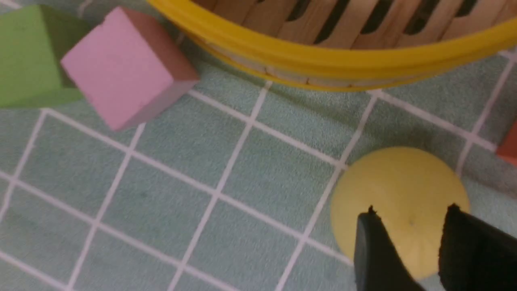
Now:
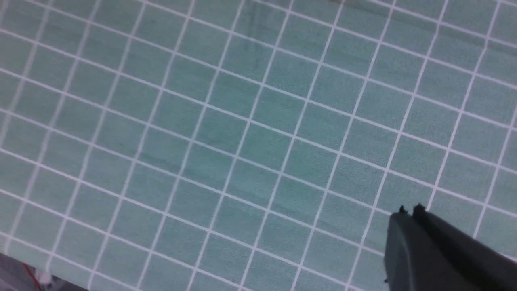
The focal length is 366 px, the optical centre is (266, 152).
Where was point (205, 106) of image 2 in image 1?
out of view
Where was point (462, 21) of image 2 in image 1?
out of view
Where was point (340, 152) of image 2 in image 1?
out of view
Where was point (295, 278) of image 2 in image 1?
out of view
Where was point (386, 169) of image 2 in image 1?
out of view
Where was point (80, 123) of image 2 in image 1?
out of view
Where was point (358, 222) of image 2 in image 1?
out of view
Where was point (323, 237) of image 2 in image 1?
out of view
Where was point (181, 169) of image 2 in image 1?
out of view
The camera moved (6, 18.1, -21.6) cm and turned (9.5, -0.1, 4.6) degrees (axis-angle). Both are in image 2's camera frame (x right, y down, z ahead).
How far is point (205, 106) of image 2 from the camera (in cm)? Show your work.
Same point in image 1: out of view, so can't triangulate
Depth by eye ≈ 38.1 cm
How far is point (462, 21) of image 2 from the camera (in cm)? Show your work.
Same point in image 1: out of view, so can't triangulate
Depth by eye ≈ 35.2 cm
